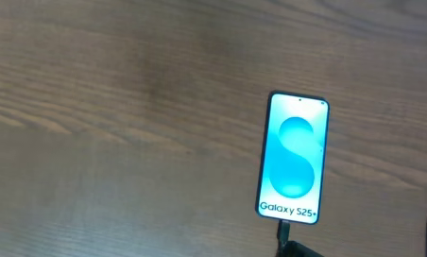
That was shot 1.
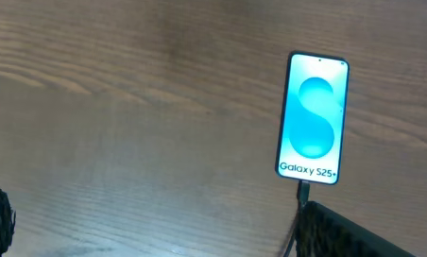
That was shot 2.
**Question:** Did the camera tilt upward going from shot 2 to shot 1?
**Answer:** yes

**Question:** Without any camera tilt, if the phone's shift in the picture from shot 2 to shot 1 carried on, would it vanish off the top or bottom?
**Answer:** bottom

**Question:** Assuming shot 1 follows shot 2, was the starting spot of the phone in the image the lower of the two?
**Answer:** no

